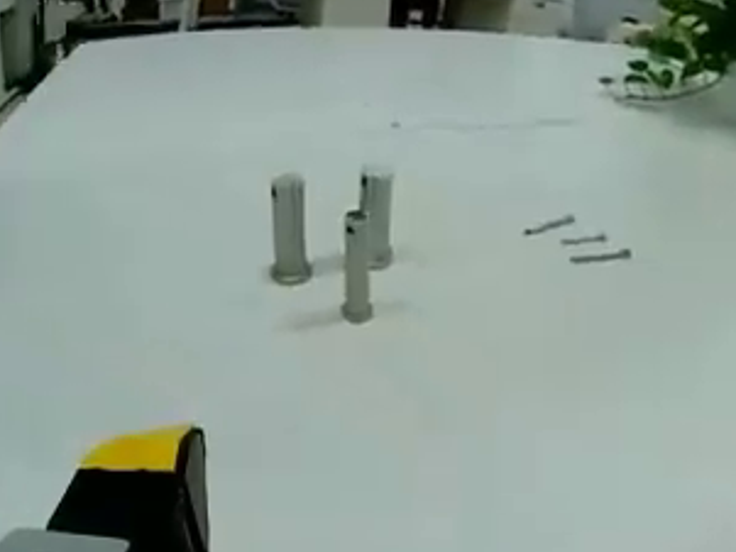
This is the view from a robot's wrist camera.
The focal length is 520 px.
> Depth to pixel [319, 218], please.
About 38.4 cm
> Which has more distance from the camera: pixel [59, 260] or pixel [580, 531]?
Pixel [59, 260]
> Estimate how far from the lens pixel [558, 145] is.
About 53.5 cm
